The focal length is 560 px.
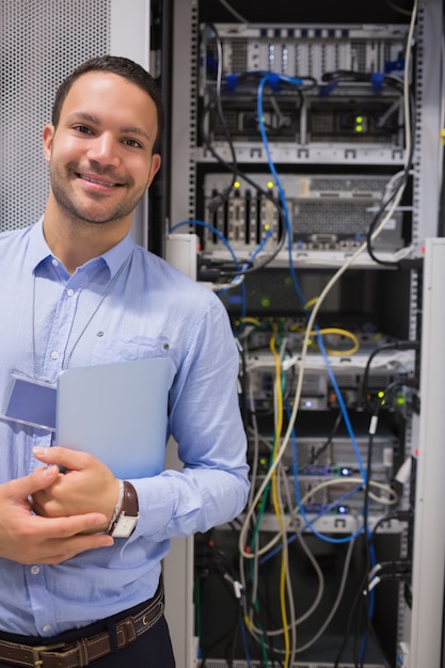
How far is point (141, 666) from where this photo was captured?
1.04m

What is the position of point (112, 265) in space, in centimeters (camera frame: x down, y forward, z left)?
(-13, 108, 21)

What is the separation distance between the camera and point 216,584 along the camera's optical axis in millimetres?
2104

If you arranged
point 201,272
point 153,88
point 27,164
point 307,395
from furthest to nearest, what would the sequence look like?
point 307,395
point 201,272
point 27,164
point 153,88

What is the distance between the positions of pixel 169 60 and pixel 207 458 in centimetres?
118

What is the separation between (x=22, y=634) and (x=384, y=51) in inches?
71.8

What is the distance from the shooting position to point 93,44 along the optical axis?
4.20 ft

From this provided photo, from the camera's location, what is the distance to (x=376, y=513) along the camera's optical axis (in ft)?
6.04

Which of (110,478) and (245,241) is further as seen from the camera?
(245,241)

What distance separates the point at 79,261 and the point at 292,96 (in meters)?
1.08

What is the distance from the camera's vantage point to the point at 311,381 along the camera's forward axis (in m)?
1.89

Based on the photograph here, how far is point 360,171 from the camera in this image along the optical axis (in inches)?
81.6

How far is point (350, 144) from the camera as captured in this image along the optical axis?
179 cm

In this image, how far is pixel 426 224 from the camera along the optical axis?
1.73 metres

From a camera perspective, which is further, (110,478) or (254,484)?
(254,484)

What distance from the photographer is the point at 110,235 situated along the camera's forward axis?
1.06 m

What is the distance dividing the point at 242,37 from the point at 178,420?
128cm

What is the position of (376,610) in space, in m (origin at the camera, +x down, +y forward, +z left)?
(1.04, 2.09, -0.58)

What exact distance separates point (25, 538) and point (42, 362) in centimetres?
31

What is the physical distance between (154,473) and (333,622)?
4.60ft

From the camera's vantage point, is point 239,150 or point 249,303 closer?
point 239,150

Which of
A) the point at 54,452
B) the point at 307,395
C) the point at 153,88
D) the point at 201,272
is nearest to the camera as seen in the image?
the point at 54,452

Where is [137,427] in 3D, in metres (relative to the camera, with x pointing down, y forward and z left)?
(0.17, 1.00, 0.15)
